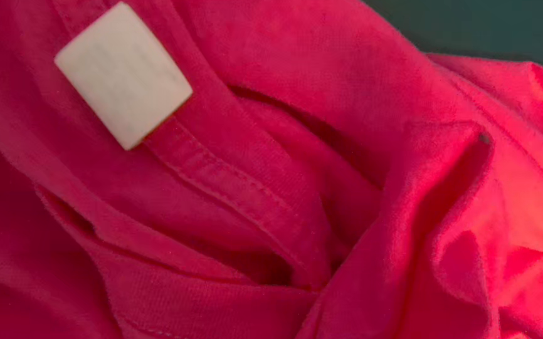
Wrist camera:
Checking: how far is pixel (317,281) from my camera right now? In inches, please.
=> 5 in, roughly.
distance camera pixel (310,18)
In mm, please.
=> Pixel (310,18) sits about 138 mm away.
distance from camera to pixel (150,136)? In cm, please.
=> It's roughly 13 cm from the lens.
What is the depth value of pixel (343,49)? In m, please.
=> Estimated at 0.14 m.
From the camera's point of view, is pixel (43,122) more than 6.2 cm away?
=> Yep
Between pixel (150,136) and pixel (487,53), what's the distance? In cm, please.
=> About 14 cm apart.
